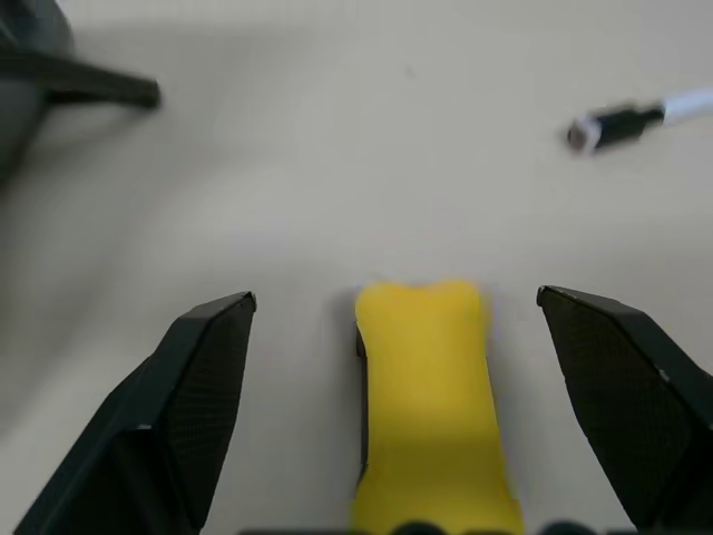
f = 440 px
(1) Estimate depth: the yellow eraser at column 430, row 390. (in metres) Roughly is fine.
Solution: Around 0.11 metres.
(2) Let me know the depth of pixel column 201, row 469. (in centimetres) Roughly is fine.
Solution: Roughly 7 centimetres from the viewpoint.
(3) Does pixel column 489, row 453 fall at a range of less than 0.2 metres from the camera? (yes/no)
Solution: Yes
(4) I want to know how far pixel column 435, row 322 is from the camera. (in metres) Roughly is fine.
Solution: That's 0.12 metres.
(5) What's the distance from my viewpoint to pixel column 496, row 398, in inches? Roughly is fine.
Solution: Around 5 inches.
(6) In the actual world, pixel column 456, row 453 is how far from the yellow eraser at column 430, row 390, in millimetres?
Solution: 16 millimetres or so.
